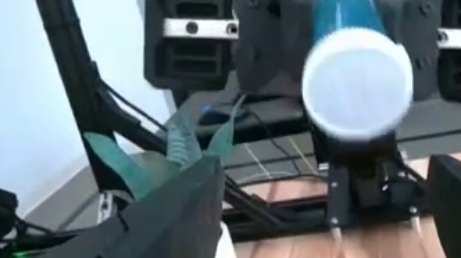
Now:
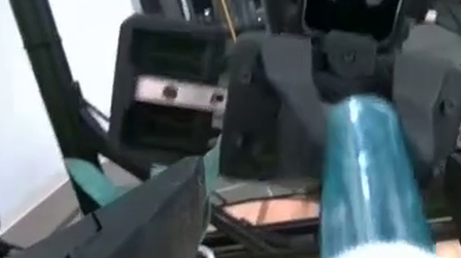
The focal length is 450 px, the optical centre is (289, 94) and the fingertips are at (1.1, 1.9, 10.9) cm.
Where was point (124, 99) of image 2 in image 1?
[154, 37]
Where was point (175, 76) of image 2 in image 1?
[195, 18]
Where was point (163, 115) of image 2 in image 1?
[188, 55]
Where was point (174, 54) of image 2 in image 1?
[192, 0]
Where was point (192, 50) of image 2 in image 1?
out of view
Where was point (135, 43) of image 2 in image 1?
out of view
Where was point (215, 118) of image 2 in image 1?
[233, 47]
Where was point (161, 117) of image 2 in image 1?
[186, 56]
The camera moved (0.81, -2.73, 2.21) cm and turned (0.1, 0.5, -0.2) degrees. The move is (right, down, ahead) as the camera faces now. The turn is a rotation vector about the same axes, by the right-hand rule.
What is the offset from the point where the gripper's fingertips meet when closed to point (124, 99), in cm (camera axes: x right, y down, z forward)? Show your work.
Same point in image 1: (154, 37)
Lens distortion: small
With the camera's turn undone = (154, 37) rotated by (-0.1, -0.5, 0.2) degrees = (150, 37)
Parallax in y = 37 - 99 = -62 px
Pixels from centre = 37 - 94 = -57 px
Depth = (focal length * move down - pixels from centre * move ahead) / parallax = (450 * (-2.73) - (-57) * 2.21) / (-62) = (-1228.5 - (-125.97)) / (-62) = -1102.53 / (-62) = 17.8 cm
Right of the camera = (x - centre x) * depth / focal length = (124 - 289) * 17.8 / 450 = -6.5 cm
Down from the camera = (y - centre y) * depth / focal length = (99 - 94) * 17.8 / 450 = 0.2 cm
From the fingertips = (right, down, depth) - fingertips = (-6.5, 0.2, 17.8) - (1.1, 1.9, 10.9) = (-7.6, -1.7, 6.9) cm
Is that point where the fingertips would close? no
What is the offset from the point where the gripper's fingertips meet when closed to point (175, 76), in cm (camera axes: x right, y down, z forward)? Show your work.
Same point in image 1: (195, 18)
Lens distortion: small
With the camera's turn undone = (195, 18) rotated by (-0.1, -0.5, 0.2) degrees = (191, 18)
Parallax in y = 18 - 76 = -58 px
Pixels from centre = 18 - 94 = -76 px
Depth = (focal length * move down - pixels from centre * move ahead) / parallax = (450 * (-2.73) - (-76) * 2.21) / (-58) = (-1228.5 - (-167.96)) / (-58) = -1060.54 / (-58) = 18.3 cm
Right of the camera = (x - centre x) * depth / focal length = (175 - 289) * 18.3 / 450 = -4.6 cm
Down from the camera = (y - centre y) * depth / focal length = (76 - 94) * 18.3 / 450 = -0.7 cm
From the fingertips = (right, down, depth) - fingertips = (-4.6, -0.7, 18.3) - (1.1, 1.9, 10.9) = (-5.7, -2.6, 7.4) cm
Is that point where the fingertips would close? no
